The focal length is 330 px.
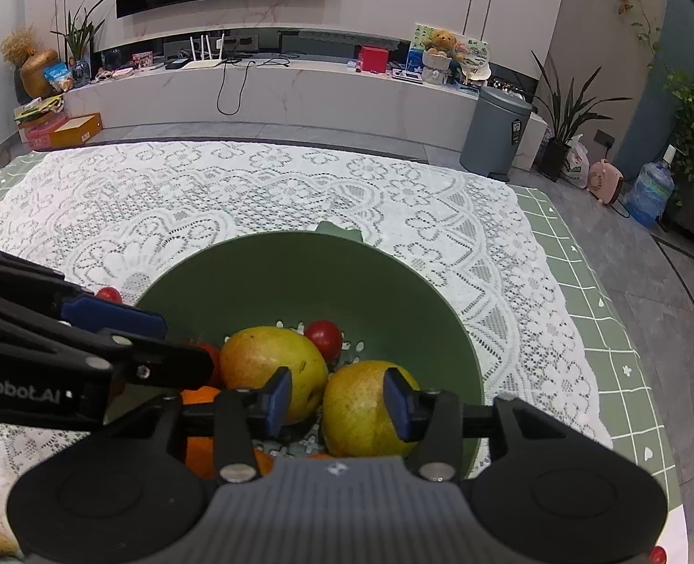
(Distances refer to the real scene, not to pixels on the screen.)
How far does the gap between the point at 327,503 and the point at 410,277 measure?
0.578ft

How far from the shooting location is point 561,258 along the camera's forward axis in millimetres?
393

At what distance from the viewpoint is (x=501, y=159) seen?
136.8 centimetres

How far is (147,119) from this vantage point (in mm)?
1515

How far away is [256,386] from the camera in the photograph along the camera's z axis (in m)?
0.18

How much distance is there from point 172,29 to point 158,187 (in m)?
1.78

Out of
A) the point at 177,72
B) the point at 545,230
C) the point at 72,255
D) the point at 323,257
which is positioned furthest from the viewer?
the point at 177,72

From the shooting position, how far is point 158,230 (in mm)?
329

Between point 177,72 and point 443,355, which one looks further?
point 177,72

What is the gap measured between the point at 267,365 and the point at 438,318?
10.3 centimetres

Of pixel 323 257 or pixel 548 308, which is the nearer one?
pixel 323 257

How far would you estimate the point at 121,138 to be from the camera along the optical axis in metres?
1.43

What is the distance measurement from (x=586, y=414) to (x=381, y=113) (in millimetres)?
1577

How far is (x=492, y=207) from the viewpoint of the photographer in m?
0.45

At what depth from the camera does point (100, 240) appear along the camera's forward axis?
1.031 ft

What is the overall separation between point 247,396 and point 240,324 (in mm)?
148

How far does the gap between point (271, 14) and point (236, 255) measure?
5.937 feet

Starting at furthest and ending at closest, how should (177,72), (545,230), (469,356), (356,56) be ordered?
(356,56) → (177,72) → (545,230) → (469,356)

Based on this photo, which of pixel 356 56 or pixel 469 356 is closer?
pixel 469 356

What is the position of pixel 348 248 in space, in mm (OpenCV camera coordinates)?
(1, -22, 224)

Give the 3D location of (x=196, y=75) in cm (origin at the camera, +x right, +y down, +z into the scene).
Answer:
(-74.5, -105.1, 135.7)

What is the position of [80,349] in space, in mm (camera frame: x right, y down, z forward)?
(-77, 19, 75)

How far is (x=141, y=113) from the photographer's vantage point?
4.879ft
